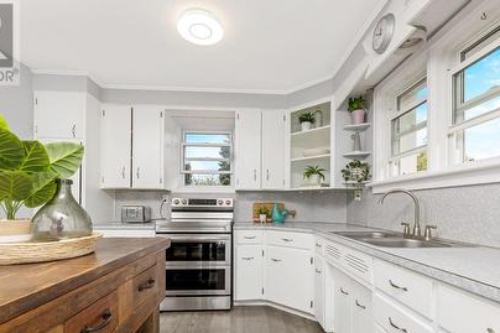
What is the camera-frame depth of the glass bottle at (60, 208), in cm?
93.8
